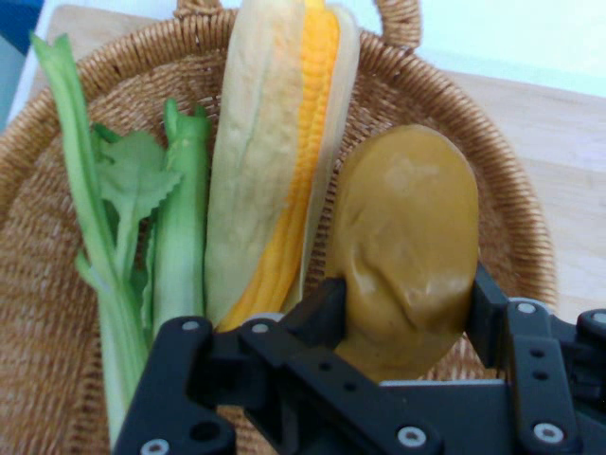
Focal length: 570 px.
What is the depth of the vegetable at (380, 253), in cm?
17.9
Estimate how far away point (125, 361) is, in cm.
24.3
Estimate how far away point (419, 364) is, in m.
0.18
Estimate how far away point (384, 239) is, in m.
0.17
